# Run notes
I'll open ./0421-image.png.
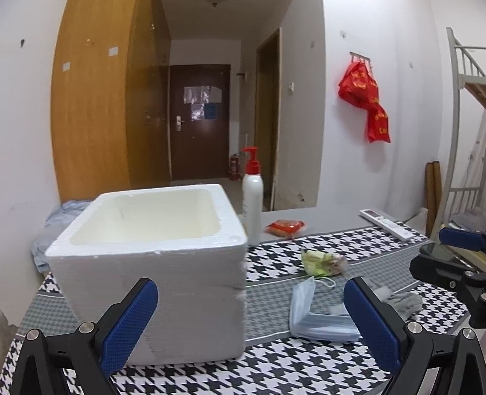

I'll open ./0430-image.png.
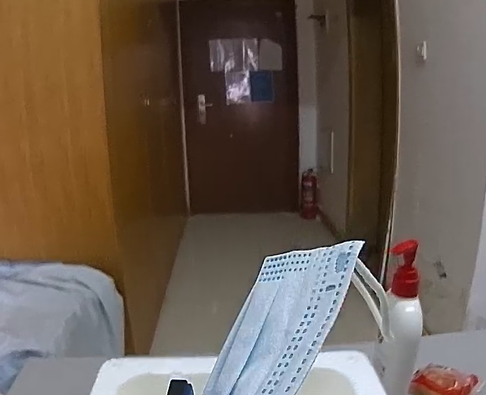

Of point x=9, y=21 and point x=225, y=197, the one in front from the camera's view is point x=9, y=21.
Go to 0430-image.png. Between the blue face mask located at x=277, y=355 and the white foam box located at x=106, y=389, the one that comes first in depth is the blue face mask.
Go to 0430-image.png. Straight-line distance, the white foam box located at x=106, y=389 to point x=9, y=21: 1.39m.
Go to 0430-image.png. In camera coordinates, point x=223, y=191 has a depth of 3.93m.
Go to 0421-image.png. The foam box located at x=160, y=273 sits 0.16m from the camera.
